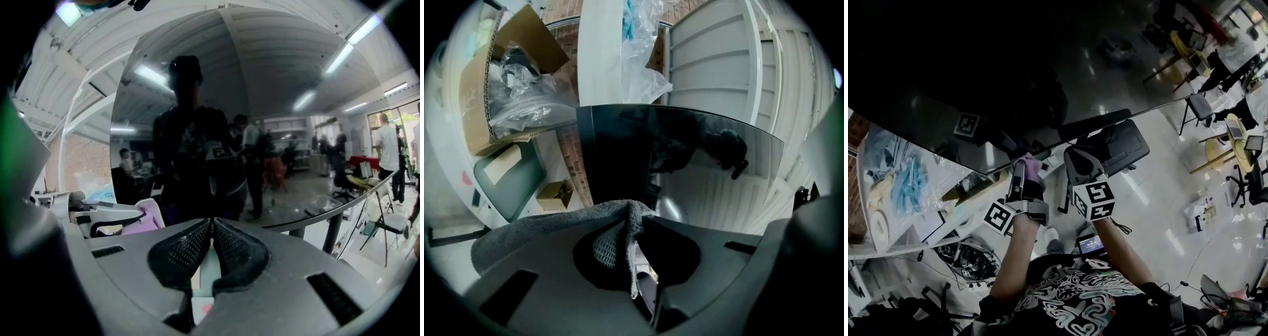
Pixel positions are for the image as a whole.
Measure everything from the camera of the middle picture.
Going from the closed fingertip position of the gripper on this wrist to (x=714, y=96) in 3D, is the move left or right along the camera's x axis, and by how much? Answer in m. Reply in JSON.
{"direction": "right", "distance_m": 0.339}

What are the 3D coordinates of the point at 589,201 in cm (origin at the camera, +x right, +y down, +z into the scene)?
(-58.8, 46.1, 122.4)

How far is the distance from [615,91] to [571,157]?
0.933 metres

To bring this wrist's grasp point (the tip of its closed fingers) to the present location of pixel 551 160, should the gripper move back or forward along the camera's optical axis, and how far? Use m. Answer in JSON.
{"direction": "forward", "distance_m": 0.479}

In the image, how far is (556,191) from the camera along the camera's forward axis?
1.417 ft

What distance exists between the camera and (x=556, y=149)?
671 millimetres

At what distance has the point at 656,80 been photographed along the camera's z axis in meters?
0.218

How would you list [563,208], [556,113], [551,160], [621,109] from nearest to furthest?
[621,109] → [556,113] → [563,208] → [551,160]

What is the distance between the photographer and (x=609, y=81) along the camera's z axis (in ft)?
0.309

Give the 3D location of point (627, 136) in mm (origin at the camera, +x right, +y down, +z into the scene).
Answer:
(-5, -30, 96)

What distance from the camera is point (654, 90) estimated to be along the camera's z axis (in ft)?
0.717

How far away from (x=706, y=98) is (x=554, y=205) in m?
0.908

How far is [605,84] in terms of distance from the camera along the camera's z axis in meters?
0.095

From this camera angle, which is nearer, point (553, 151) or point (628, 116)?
point (628, 116)

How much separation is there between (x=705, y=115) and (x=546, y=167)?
0.764 meters

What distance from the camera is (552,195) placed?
411 mm

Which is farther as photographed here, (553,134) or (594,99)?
(553,134)

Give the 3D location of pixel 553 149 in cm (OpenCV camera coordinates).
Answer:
(-59.9, -12.6, 62.7)

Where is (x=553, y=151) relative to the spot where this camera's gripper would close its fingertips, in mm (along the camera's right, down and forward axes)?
(-607, -170, 519)

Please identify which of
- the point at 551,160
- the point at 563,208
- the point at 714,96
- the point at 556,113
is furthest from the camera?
the point at 551,160

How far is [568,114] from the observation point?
0.173 meters

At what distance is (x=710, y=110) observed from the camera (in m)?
0.342

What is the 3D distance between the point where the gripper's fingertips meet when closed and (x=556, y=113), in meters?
0.212

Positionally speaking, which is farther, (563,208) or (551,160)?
(551,160)

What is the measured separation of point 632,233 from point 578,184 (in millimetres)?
1145

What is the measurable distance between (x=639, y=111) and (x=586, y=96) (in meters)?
0.068
